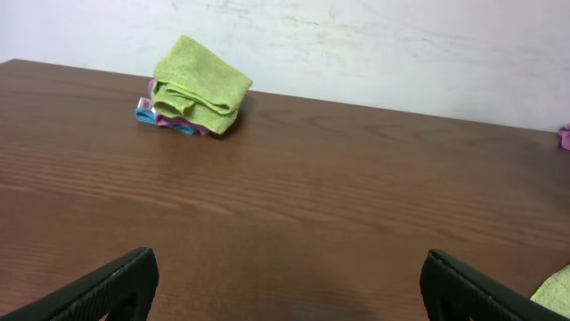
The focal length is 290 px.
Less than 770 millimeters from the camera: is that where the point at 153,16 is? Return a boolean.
True
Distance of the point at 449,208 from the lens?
38.0 centimeters
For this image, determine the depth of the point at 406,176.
42.7 centimeters
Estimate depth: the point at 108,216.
29.8 centimeters
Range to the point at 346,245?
30.8 centimeters
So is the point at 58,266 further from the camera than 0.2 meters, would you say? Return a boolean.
True
